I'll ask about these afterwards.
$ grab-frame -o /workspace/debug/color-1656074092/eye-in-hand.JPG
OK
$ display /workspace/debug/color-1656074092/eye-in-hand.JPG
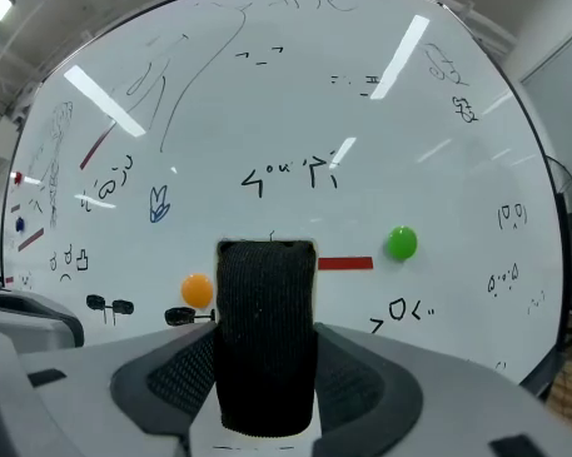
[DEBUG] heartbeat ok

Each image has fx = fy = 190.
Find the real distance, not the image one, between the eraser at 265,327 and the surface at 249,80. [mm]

241

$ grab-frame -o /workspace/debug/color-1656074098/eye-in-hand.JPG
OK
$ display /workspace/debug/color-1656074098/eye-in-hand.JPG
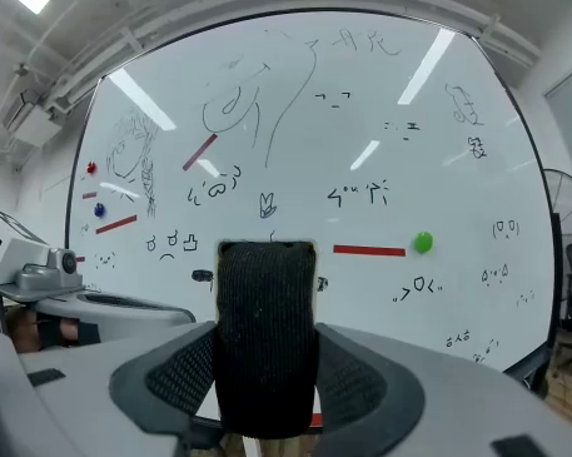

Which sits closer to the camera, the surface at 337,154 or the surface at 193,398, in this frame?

surface at 193,398

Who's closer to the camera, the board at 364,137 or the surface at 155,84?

board at 364,137

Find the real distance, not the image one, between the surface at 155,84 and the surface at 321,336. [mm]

556

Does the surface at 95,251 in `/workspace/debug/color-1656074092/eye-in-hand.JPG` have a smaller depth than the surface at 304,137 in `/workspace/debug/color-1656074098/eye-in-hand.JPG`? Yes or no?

yes

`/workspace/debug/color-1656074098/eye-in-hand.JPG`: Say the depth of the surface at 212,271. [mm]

263

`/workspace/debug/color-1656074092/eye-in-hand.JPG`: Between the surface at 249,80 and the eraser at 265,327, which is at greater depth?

surface at 249,80

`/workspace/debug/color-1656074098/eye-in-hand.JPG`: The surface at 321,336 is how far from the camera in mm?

94

